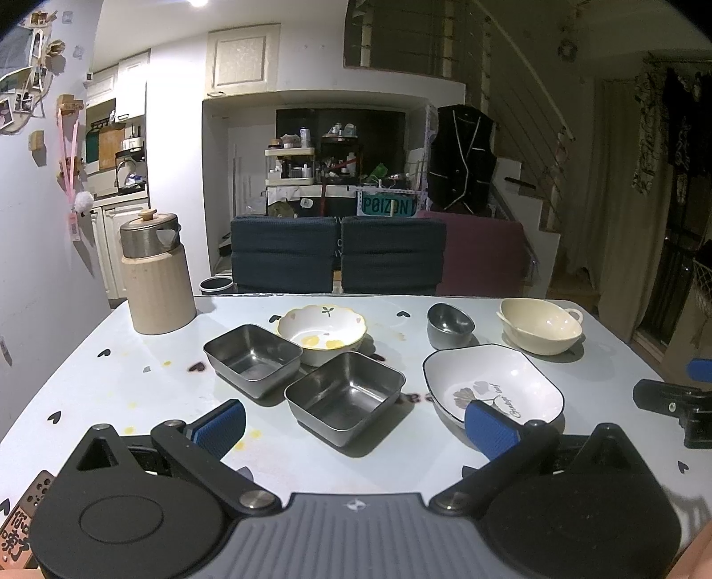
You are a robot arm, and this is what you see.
- deeper object, the surface at <248, 374> vs the surface at <206, 90>: The surface at <206, 90>
- depth reading for the surface at <413, 210>: 2.01m
- depth to the surface at <215, 271>: 2.18m
- Euclidean distance the surface at <206, 90> to the surface at <541, 82>: 2.14m
- the surface at <541, 82> camera range: 1.50m
- camera depth of the surface at <374, 91>: 1.59m
